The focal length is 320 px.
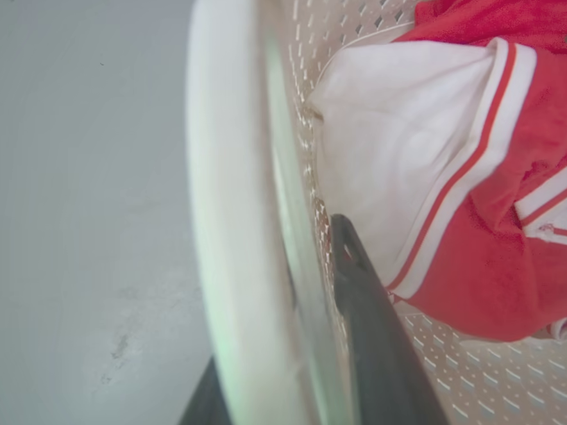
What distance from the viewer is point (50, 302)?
9.71 inches

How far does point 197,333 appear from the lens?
242mm

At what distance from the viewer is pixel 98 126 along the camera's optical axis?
0.241 meters

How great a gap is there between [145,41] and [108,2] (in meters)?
0.042

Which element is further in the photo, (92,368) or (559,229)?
(92,368)

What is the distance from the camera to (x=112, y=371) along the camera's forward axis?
243mm

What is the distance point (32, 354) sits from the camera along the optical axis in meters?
0.250

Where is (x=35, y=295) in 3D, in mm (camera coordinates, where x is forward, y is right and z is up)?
(248, -180, -61)

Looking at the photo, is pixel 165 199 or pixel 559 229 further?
pixel 165 199

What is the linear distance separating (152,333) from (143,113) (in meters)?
0.159

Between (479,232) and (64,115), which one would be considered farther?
(64,115)

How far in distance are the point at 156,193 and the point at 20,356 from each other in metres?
0.161

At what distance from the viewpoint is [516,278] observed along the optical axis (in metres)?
0.144

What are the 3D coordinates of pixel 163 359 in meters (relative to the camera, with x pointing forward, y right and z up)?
(0.241, -0.086, -0.107)

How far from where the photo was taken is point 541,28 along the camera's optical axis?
15.2cm

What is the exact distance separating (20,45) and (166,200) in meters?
0.163

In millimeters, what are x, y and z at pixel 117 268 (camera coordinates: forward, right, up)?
(240, -117, -40)

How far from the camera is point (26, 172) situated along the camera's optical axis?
24.7 centimetres

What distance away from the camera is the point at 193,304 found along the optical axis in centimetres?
24.0

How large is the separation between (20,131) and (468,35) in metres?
0.311
